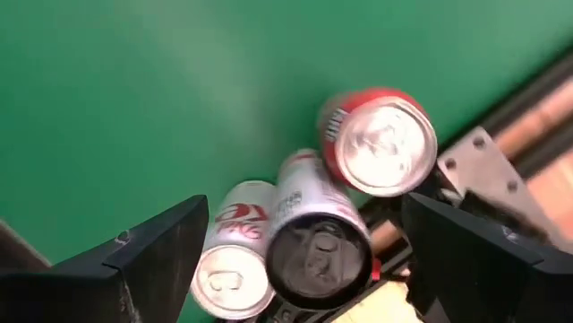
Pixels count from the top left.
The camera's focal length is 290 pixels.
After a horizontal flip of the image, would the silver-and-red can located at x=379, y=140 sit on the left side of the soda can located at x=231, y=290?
Yes

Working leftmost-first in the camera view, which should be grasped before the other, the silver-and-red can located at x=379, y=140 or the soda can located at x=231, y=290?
The soda can

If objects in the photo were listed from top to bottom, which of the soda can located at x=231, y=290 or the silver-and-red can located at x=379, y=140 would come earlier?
The silver-and-red can

